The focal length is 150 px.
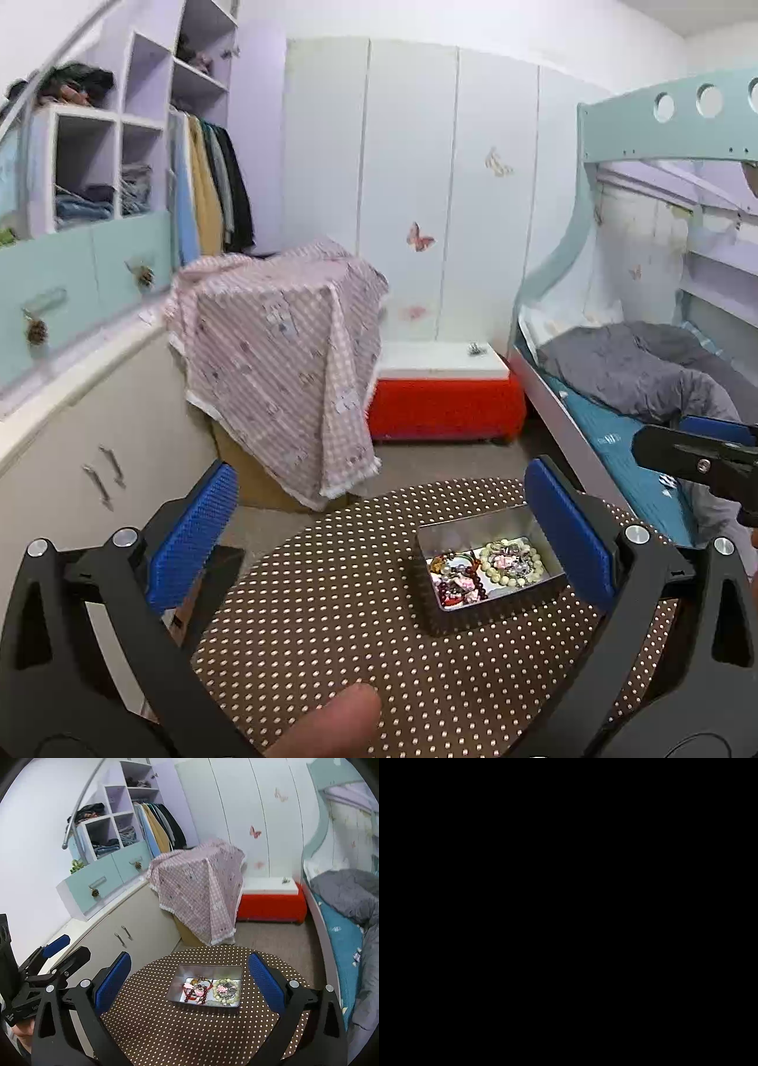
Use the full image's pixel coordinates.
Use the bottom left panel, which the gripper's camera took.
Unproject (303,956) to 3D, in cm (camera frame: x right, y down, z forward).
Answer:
(96.6, 37.1, 91.0)

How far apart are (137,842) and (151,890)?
41.2 cm

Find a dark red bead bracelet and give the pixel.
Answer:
(198, 991)

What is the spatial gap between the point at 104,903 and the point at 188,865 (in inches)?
23.62

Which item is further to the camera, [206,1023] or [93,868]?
[93,868]

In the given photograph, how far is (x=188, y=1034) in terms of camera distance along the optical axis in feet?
0.758

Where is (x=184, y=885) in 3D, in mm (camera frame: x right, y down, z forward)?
(-27, -187, 1014)

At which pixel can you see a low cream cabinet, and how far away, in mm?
(133, 929), 926 mm

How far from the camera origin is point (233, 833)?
50.62 inches

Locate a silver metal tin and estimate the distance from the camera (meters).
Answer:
[208, 969], 0.305 meters

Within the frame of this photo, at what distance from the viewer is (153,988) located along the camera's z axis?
354 millimetres

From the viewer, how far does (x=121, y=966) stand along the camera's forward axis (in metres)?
0.093

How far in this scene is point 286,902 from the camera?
112.0 centimetres

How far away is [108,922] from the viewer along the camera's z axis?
0.764 m

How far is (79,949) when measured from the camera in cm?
11.9

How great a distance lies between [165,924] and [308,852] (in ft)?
5.153

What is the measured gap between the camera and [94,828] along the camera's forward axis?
0.784 m

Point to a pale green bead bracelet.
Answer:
(225,991)

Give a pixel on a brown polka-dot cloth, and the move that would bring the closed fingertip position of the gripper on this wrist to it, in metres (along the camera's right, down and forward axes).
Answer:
[190,1025], offset (0.001, 0.209, 0.118)

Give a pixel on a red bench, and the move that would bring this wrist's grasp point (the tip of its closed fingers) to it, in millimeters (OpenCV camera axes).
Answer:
(270, 902), offset (747, -125, 1065)

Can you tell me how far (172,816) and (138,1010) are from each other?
5.385ft

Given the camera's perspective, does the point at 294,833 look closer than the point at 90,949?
No

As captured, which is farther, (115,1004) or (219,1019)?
(115,1004)
